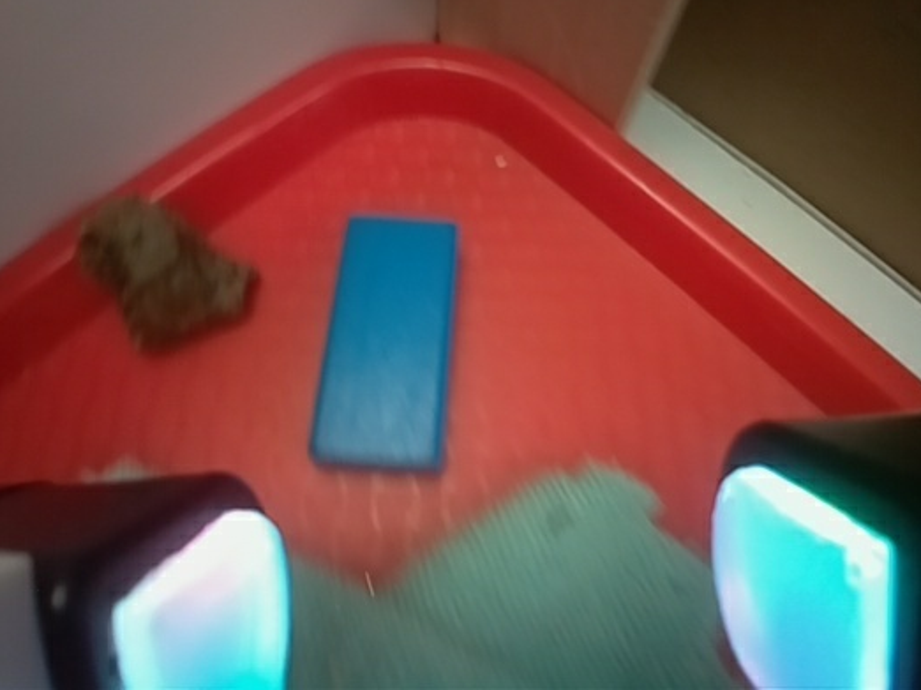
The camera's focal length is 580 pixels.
I'm wondering whether the blue block is less wide than 5 cm. Reply YES or NO.
YES
Guess the length of the blue block. In cm, please.
6.3 cm
Estimate depth: the blue block. In cm, please.
13.8 cm
